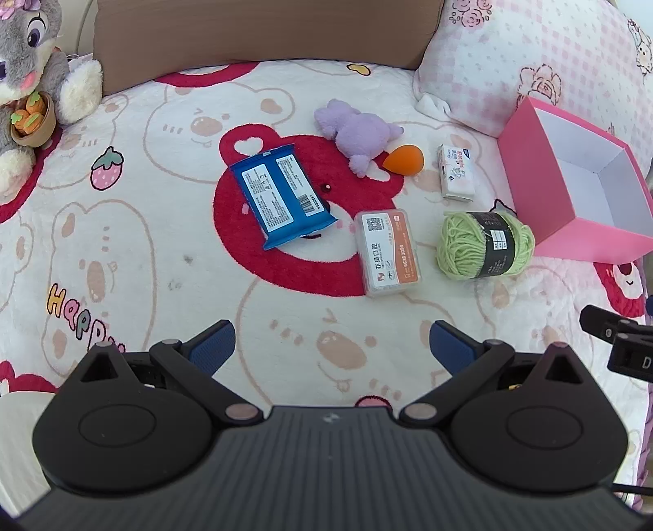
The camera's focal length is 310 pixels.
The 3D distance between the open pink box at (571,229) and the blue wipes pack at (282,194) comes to 0.345 m.
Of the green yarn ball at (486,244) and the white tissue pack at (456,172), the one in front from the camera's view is the green yarn ball.
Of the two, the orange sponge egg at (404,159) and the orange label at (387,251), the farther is the orange sponge egg.
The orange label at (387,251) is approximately 0.051 m in width.
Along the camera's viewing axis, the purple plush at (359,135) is 0.360 m out.
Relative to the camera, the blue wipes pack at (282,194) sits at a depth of 0.337 m.
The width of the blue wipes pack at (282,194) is 0.075 m.
